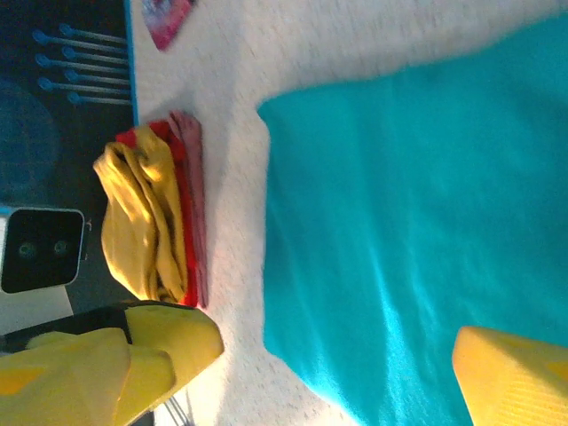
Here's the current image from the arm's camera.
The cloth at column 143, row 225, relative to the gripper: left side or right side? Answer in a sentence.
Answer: To bring the tool in line with the cloth at column 143, row 225, nudge it left.
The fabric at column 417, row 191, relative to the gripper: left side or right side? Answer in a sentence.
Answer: To bring the tool in line with the fabric at column 417, row 191, nudge it right.
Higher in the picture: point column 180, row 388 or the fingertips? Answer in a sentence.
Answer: In the picture, the fingertips appear higher than point column 180, row 388.
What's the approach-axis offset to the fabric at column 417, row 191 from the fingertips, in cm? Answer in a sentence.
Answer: Measured along the approach axis, the fingertips are short of the fabric at column 417, row 191 by 8.3cm.
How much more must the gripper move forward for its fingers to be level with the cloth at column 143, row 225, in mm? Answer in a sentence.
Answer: Ignoring sideways offset, the cloth at column 143, row 225 is ahead of the fingertips along the gripper's axis by 282mm.
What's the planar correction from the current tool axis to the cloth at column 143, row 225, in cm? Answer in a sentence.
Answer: To center the cloth at column 143, row 225 on the tool axis, the gripper moves 16.5cm left and 11.3cm down.
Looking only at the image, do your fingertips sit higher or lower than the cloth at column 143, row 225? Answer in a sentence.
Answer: In the image, the fingertips appear lower than the cloth at column 143, row 225.
